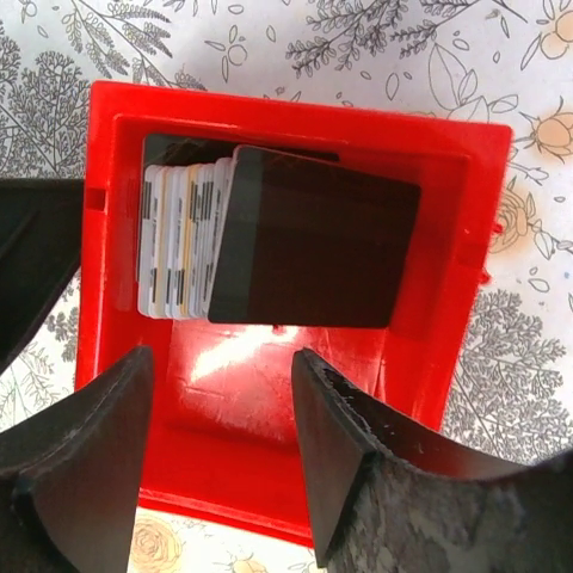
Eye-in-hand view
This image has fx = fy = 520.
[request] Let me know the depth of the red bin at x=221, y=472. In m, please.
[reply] 0.234 m
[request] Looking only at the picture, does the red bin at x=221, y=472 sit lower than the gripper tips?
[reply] yes
